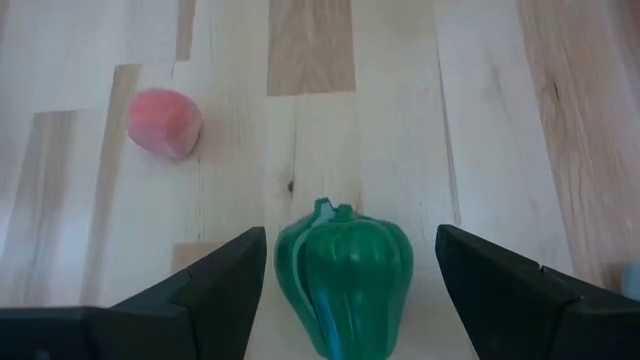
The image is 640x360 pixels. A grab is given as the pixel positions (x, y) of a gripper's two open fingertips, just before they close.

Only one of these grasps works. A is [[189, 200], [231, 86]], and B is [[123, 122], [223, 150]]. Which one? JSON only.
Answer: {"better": "B", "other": "slips"}

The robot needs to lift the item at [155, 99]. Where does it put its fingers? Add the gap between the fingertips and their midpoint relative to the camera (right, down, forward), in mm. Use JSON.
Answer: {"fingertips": [[122, 134], [223, 127]], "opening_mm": 51, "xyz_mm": [-73, -25, 160]}

